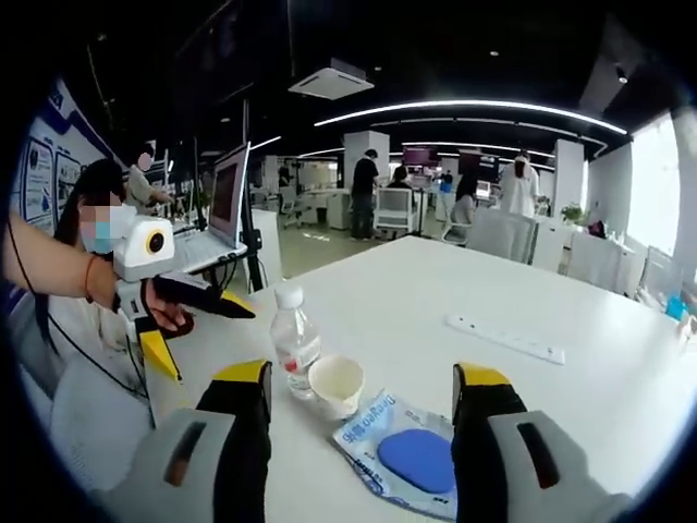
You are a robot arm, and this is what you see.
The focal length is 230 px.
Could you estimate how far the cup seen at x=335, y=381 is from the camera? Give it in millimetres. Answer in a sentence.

From the lens, the cup seen at x=335, y=381 is about 241 mm away.

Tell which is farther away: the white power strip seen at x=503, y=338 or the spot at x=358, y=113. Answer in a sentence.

Between the white power strip seen at x=503, y=338 and the spot at x=358, y=113, the object deeper in the scene is the spot at x=358, y=113.

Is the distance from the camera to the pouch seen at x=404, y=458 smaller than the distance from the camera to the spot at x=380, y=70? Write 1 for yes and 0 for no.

1

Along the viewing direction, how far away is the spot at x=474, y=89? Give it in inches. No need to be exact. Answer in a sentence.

The spot at x=474, y=89 has a depth from the camera of 100 in.

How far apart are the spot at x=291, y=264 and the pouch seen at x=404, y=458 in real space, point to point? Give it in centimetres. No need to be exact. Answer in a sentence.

Taking depth into account, the spot at x=291, y=264 and the pouch seen at x=404, y=458 are 269 cm apart.

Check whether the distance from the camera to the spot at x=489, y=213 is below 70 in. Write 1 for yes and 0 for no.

1

